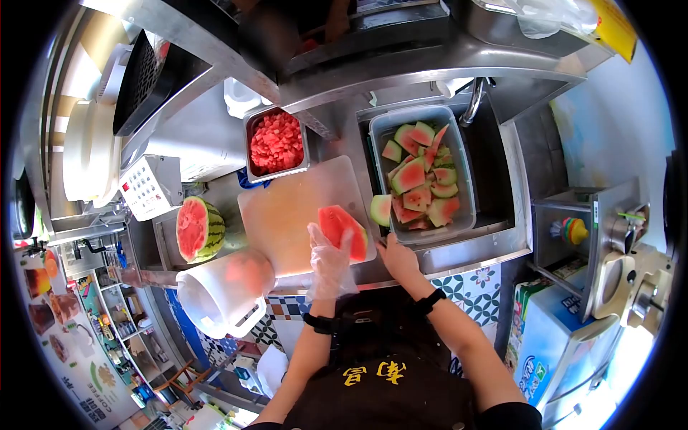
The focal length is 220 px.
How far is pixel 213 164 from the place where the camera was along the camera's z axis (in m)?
0.508

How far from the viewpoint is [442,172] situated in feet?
2.092

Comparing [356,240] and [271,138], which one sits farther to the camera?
[356,240]

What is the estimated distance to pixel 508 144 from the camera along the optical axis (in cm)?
48.3

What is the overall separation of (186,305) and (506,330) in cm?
190.6

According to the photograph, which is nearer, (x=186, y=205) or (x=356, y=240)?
(x=356, y=240)

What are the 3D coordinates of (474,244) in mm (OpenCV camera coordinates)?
(346, 101, 521)

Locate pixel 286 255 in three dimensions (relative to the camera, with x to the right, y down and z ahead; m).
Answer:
(-0.178, 0.145, 0.629)

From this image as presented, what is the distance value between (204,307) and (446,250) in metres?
0.693

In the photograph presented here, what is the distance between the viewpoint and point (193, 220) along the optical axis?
1.798 ft

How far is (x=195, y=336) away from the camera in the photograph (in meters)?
2.126

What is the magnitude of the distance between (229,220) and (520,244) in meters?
0.946

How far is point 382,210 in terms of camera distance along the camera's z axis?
0.559 m

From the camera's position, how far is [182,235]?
0.576m

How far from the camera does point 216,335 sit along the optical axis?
0.408m

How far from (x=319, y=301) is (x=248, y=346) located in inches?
84.66

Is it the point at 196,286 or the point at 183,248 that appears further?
the point at 183,248

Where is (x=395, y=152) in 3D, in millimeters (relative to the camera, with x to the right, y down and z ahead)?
(157, -175, 685)

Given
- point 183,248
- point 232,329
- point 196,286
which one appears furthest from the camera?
point 183,248

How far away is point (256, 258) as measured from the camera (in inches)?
23.56

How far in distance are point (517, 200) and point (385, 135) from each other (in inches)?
18.62

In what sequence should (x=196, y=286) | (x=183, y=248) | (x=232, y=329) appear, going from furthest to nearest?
1. (x=183, y=248)
2. (x=196, y=286)
3. (x=232, y=329)

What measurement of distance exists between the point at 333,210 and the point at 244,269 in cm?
30.8
